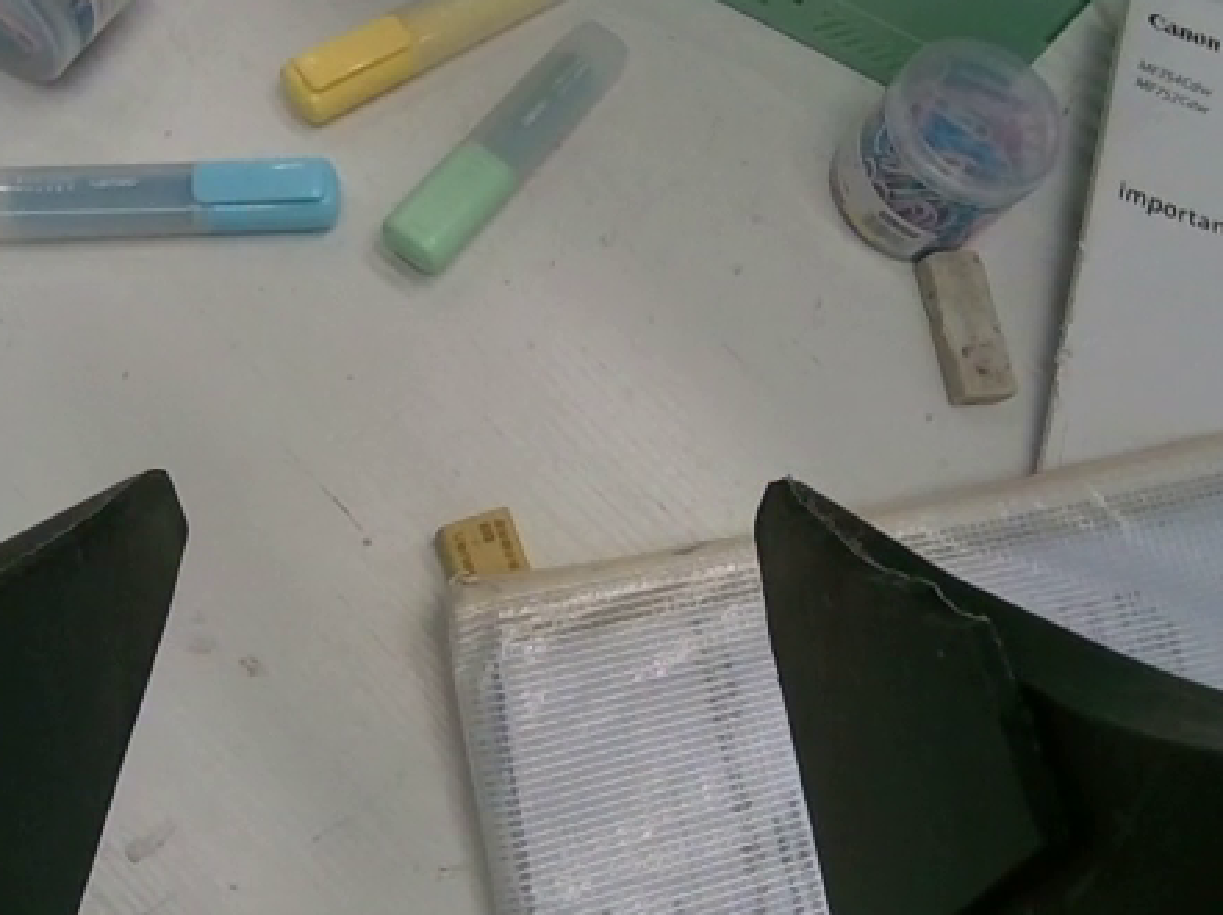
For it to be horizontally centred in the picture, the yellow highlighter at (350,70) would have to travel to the right.
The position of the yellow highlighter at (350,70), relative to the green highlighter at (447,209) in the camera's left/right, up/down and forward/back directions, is 0.033 meters to the left, 0.048 meters up and 0.011 meters forward.
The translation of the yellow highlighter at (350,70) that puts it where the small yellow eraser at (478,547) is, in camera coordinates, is 0.044 meters to the right, 0.153 meters down and 0.045 meters back.
